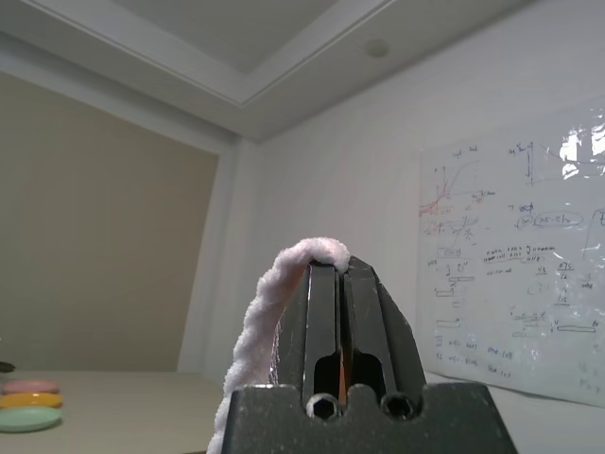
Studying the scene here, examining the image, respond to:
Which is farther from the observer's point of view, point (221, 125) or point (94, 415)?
point (221, 125)

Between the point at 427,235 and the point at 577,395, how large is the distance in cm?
64.6

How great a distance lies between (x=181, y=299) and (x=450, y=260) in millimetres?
1524

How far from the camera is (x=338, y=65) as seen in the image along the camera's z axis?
1.720 metres

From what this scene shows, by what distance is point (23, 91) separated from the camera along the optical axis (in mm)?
1784

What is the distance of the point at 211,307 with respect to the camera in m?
2.226

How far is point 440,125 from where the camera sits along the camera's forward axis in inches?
57.23

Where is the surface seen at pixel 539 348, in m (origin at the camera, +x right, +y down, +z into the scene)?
(0.700, 0.352, 1.052)

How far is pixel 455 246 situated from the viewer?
1.305 m

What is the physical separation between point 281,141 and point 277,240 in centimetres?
63.8

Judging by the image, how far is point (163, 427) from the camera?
116.7 centimetres

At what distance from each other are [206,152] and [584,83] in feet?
6.397

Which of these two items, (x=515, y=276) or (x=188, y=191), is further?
(x=188, y=191)

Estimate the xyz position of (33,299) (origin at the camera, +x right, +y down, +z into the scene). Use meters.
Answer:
(-1.226, 0.344, 1.719)

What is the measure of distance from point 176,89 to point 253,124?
1.620ft

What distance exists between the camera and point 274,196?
2208 millimetres

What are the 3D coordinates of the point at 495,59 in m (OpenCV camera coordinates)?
(0.728, -0.607, 1.333)

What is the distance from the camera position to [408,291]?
1410 mm

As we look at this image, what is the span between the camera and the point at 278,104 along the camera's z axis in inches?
81.18

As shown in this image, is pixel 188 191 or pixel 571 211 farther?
pixel 188 191

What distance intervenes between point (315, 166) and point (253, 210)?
560 millimetres
